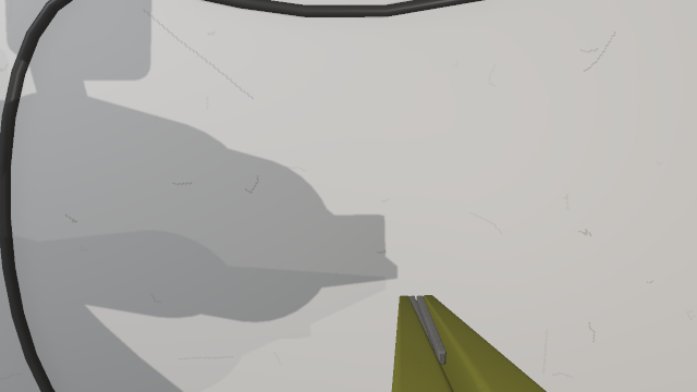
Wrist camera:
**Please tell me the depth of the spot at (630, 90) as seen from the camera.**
around 153 mm

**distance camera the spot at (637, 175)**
around 159 mm

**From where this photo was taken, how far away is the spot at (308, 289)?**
around 165 mm

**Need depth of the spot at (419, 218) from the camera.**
around 161 mm

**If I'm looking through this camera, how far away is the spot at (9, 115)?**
around 148 mm

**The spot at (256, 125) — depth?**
around 153 mm

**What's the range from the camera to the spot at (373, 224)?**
around 161 mm

